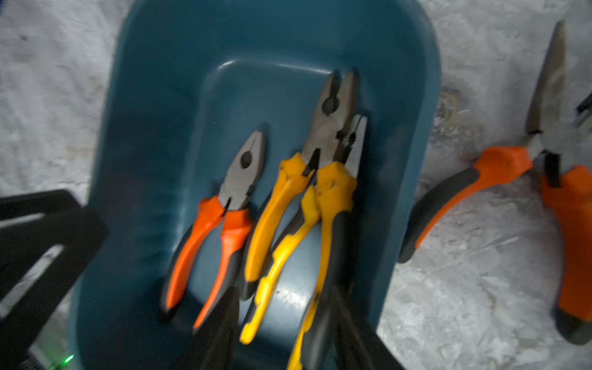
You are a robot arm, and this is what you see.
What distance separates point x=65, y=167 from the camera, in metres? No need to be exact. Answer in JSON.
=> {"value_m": 0.21}
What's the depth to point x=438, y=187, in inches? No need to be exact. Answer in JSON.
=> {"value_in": 5}
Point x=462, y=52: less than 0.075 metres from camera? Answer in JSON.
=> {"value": false}
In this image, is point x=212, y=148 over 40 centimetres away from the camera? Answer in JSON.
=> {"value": false}
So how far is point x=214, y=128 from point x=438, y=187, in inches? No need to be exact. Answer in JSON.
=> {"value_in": 7}
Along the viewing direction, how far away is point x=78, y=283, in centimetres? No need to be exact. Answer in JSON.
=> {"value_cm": 13}
